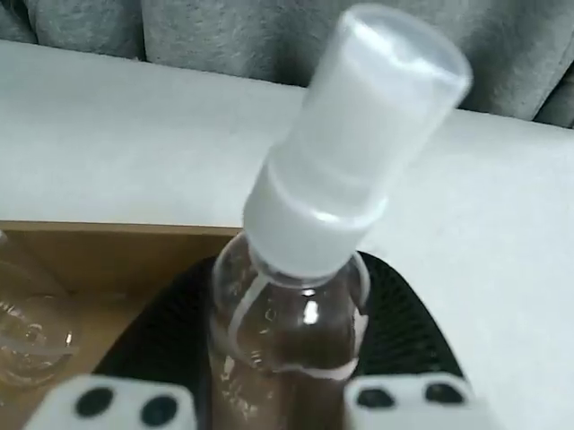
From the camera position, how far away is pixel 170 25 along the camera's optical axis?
274 millimetres

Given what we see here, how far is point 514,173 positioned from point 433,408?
229 mm

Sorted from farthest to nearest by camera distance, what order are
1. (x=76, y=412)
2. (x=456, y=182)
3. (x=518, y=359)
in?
(x=456, y=182), (x=518, y=359), (x=76, y=412)

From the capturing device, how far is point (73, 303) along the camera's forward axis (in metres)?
0.197

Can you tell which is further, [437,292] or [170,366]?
[437,292]

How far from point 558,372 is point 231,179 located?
0.646 ft

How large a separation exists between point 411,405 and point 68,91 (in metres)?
0.312

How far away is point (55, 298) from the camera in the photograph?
19.4 centimetres

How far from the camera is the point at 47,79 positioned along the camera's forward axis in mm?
300

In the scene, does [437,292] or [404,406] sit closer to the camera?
[404,406]

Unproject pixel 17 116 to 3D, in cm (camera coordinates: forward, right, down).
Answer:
(27.6, -19.0, -6.8)

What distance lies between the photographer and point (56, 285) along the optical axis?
192mm

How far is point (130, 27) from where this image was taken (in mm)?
291

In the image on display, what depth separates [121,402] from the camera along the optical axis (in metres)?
0.073

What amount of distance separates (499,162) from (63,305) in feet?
0.875

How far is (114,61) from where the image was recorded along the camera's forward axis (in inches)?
12.47

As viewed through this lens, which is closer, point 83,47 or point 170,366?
point 170,366

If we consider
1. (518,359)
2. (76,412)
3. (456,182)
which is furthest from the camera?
(456,182)

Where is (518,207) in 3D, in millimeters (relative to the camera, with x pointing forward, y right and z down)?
(245, 134, -5)

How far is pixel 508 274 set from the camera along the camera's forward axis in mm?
217

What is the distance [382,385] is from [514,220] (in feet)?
0.648

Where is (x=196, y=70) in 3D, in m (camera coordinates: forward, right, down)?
(0.312, -0.077, -0.112)

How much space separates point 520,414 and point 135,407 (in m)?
0.171
